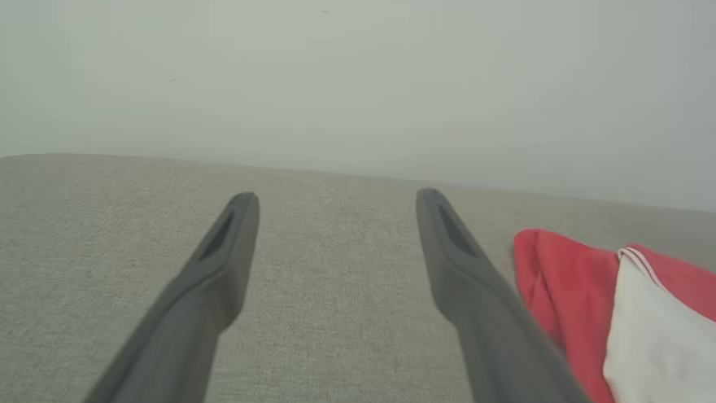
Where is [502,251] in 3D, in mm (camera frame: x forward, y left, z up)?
(355, -127, -44)

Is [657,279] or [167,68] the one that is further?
[167,68]

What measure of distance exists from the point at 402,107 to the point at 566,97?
249 millimetres

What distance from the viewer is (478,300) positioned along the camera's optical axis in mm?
74

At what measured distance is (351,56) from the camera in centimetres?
54.7

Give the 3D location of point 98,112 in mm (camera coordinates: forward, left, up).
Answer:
(578, 389, 133)

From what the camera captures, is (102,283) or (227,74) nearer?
(102,283)

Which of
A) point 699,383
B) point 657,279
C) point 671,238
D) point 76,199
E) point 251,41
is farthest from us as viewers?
point 251,41

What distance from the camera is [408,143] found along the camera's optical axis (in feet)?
2.03

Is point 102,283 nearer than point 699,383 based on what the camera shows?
No

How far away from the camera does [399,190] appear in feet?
1.45

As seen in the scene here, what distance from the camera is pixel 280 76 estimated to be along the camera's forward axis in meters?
0.56

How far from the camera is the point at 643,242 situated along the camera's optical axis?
15.94 inches

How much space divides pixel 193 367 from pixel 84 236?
30.8cm

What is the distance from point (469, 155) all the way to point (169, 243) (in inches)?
18.43

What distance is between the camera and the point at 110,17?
0.51 meters

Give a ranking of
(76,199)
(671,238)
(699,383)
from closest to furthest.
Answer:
1. (699,383)
2. (76,199)
3. (671,238)

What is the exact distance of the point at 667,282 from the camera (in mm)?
273

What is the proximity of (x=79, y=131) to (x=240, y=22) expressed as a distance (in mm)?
310

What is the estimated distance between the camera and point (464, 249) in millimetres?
84

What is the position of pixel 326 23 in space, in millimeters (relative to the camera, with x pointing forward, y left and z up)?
(522, 43, 241)

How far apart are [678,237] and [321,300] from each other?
1.319ft
